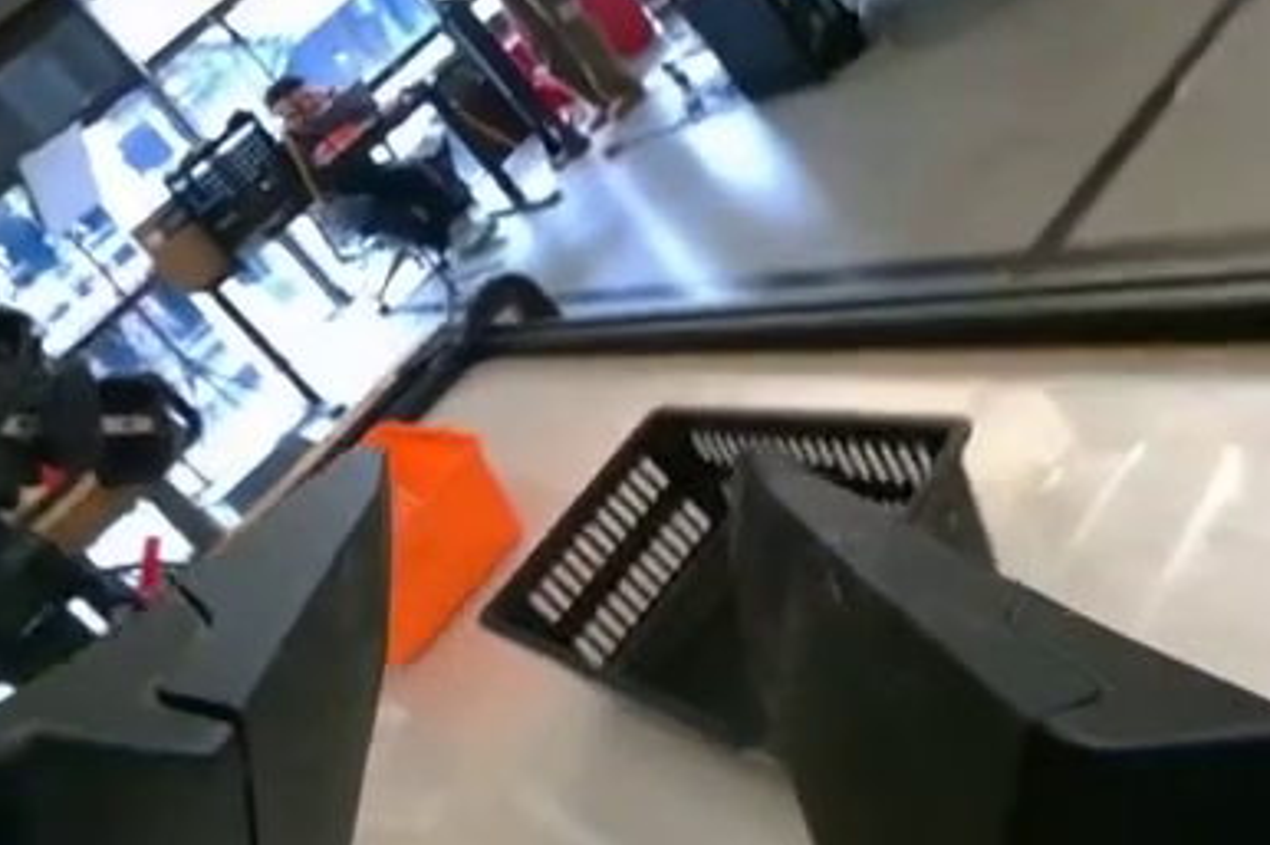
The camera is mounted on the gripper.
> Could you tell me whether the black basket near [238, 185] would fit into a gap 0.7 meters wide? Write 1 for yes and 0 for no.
1
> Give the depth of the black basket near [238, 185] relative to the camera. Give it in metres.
About 3.26 meters
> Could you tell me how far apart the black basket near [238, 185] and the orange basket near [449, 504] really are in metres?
About 2.88 meters
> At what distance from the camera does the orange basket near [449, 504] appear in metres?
About 0.53 meters
